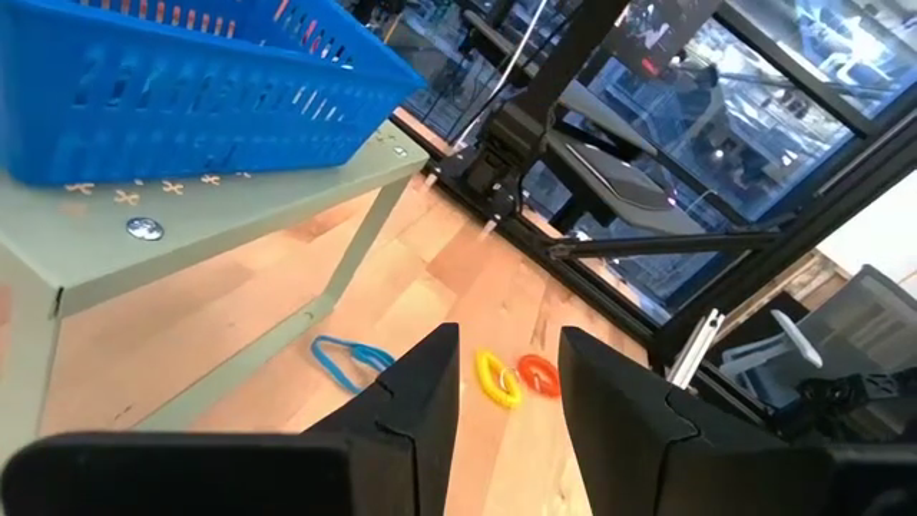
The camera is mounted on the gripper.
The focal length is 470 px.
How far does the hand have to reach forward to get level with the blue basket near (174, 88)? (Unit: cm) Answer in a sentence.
Along the tool axis, the blue basket near (174, 88) sits beyond the tool tip by 3.8cm.

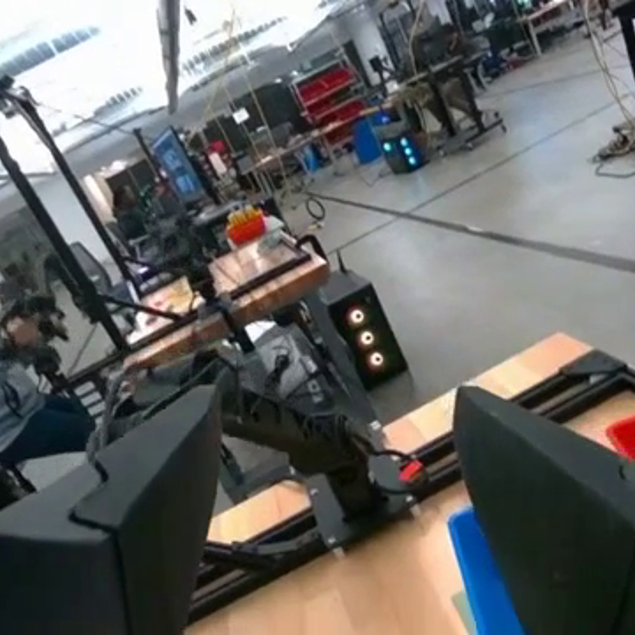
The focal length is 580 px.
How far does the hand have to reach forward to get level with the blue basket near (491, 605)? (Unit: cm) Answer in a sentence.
Along the tool axis, the blue basket near (491, 605) sits beyond the tool tip by 16.1cm.

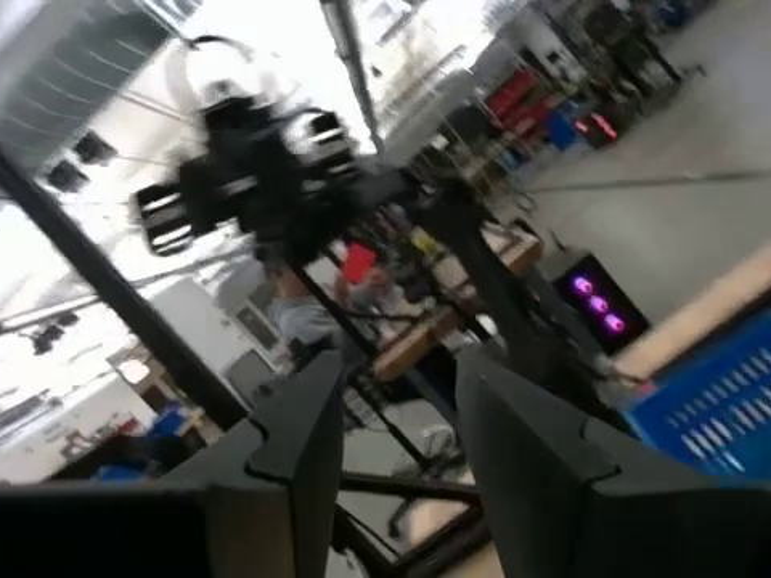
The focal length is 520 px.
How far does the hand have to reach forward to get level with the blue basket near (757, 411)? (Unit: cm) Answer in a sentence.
Along the tool axis, the blue basket near (757, 411) sits beyond the tool tip by 18.6cm.

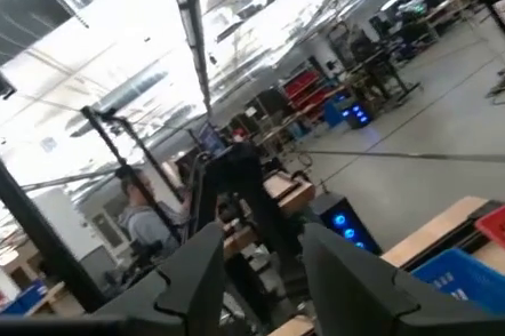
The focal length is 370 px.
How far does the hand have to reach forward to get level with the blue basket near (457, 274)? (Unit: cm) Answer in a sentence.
Along the tool axis, the blue basket near (457, 274) sits beyond the tool tip by 21.6cm.

